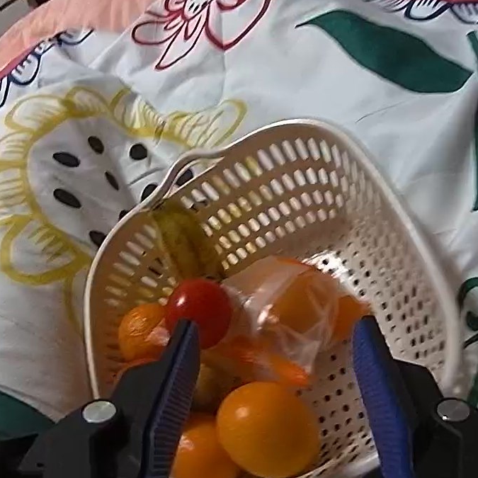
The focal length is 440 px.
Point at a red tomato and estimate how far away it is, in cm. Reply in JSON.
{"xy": [199, 300], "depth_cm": 17.4}
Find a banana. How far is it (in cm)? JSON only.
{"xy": [187, 246], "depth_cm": 22.3}
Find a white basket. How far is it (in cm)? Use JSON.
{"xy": [293, 188], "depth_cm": 23.8}
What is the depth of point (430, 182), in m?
0.22
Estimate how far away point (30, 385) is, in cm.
16.2
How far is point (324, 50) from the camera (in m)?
0.31
